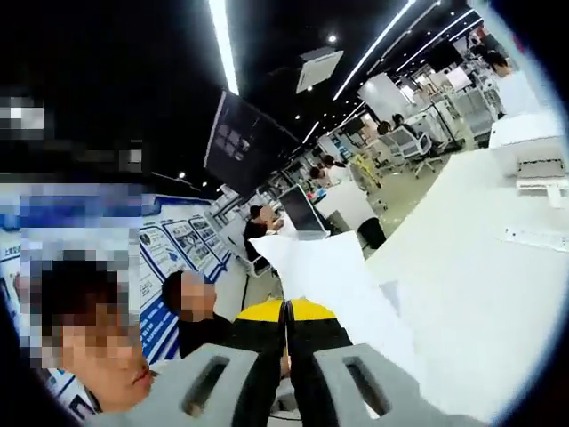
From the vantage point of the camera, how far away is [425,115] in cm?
226.1

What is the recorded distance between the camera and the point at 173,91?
5.021 feet

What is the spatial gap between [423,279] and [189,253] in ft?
9.289

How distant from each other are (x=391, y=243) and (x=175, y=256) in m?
2.408

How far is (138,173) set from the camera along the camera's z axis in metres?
2.203

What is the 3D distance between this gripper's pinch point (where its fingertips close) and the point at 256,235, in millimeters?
2370

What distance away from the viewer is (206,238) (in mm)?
3432

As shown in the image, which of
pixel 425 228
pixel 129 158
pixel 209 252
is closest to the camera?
pixel 425 228

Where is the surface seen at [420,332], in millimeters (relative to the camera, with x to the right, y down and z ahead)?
(275, 237, 247)

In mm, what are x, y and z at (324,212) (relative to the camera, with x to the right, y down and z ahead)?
(433, -39, 2057)

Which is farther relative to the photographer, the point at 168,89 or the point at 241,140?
the point at 168,89

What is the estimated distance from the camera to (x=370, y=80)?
13.873ft

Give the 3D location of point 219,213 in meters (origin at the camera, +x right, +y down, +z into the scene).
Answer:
(-1.735, -0.067, 4.697)

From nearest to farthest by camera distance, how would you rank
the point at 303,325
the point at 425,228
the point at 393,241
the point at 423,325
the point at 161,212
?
1. the point at 303,325
2. the point at 423,325
3. the point at 425,228
4. the point at 393,241
5. the point at 161,212

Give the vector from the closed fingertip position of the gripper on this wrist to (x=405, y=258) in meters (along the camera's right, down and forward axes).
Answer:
(0.359, 0.076, 0.349)

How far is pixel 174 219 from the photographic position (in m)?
2.718

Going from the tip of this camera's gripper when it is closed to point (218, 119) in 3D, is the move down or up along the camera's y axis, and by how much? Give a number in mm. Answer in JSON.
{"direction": "up", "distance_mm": 474}

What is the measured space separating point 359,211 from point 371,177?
28.43 inches

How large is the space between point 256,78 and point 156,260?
2.868 meters

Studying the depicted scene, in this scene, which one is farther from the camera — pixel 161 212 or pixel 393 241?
pixel 161 212

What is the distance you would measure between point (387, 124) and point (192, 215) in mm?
4260

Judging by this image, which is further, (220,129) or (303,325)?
(220,129)

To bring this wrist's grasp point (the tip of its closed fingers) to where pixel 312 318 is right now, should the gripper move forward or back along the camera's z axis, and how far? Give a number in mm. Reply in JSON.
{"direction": "back", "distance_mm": 44}

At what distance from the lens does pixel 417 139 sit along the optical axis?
2.172 meters

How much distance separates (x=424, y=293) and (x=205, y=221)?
13.958ft

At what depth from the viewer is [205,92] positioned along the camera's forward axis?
1944 mm

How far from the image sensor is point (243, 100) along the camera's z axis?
58.7 centimetres
